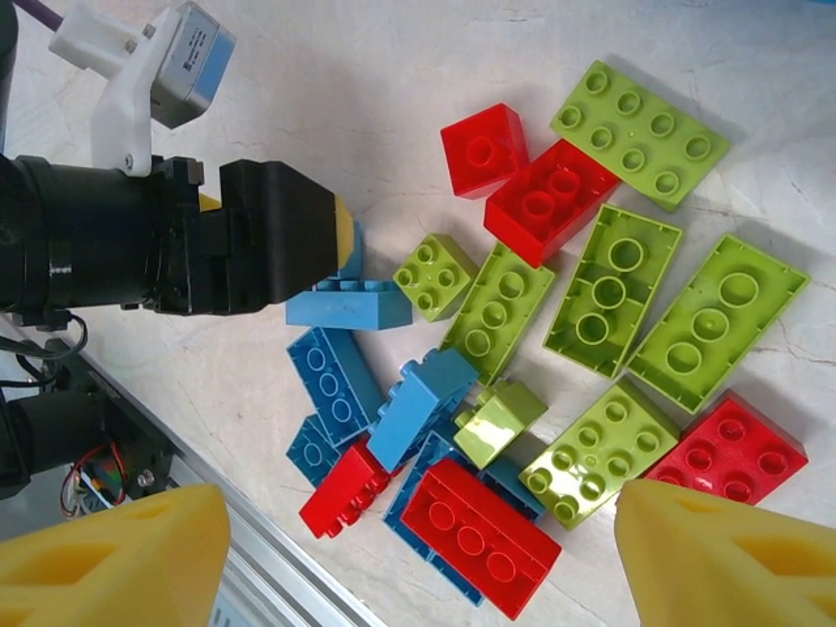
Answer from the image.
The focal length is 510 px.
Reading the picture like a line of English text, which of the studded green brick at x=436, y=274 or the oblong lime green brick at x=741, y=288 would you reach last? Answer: The oblong lime green brick
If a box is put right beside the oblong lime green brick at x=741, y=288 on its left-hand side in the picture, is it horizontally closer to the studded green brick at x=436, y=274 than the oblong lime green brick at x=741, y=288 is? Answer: Yes
